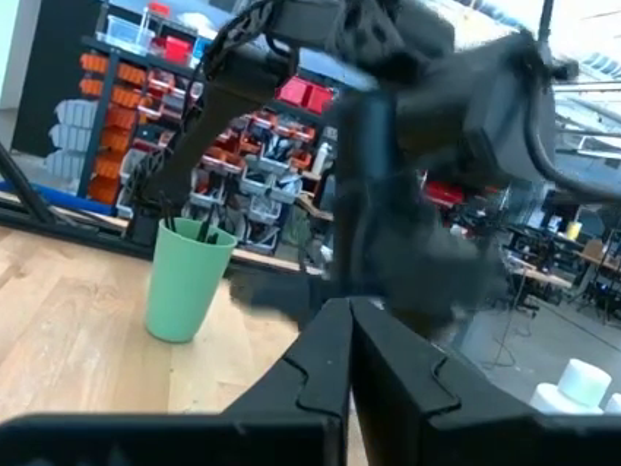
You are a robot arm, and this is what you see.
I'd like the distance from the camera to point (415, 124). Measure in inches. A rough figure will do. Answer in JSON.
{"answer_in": 10}

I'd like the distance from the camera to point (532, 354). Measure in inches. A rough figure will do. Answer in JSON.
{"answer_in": 133}

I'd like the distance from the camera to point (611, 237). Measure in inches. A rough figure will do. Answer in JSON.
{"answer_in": 180}

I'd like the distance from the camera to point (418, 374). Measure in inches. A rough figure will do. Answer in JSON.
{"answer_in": 3}

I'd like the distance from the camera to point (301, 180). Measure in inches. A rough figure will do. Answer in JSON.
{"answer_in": 93}

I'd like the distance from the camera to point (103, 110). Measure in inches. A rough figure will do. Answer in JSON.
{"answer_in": 96}

